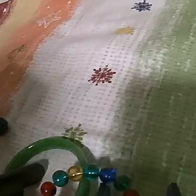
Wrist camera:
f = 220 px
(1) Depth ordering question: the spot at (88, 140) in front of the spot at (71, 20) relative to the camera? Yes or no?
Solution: Yes.
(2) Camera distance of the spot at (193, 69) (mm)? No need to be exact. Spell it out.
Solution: One hundred sixty-one millimetres.
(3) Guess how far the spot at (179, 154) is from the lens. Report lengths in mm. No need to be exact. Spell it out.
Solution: One hundred twenty-three millimetres.
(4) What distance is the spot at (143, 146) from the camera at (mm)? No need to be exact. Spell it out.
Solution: One hundred thirty-five millimetres.
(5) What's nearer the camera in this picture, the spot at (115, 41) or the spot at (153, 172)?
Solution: The spot at (153, 172).
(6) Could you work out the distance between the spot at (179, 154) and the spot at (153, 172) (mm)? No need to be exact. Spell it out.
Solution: Twenty millimetres.
